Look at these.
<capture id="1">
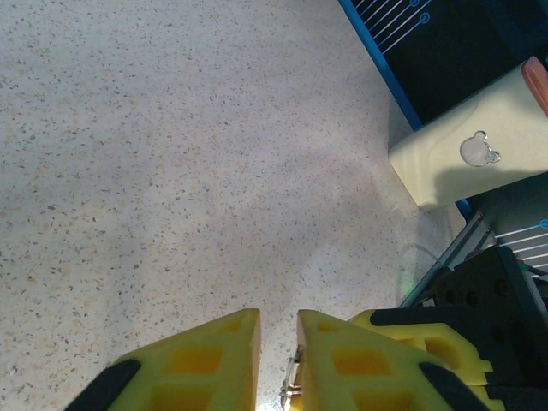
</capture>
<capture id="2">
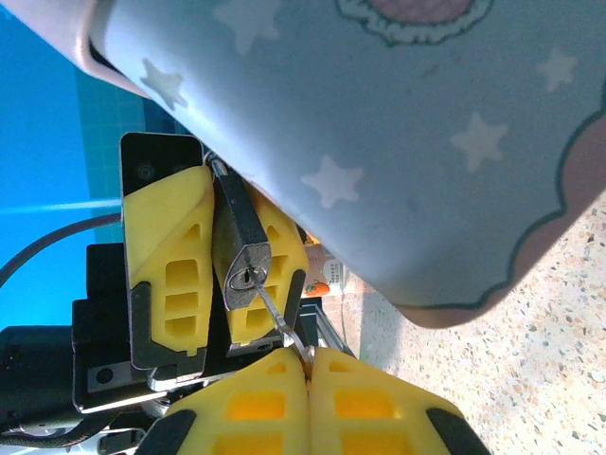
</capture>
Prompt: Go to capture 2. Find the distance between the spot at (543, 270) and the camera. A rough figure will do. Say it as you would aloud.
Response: Fifteen centimetres.

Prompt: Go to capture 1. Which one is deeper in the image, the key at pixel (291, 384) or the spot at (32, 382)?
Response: The spot at (32, 382).

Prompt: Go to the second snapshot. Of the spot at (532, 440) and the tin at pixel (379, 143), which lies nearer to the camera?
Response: The tin at pixel (379, 143).

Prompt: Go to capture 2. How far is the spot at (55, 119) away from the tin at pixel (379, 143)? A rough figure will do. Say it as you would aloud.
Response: Seventy-eight centimetres.

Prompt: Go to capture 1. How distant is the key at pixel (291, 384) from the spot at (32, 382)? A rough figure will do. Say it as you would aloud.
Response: Nineteen centimetres.

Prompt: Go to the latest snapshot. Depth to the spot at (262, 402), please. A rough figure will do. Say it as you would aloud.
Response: Seven centimetres.

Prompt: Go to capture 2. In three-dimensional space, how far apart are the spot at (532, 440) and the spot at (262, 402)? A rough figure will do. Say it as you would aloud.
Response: Fifteen centimetres.

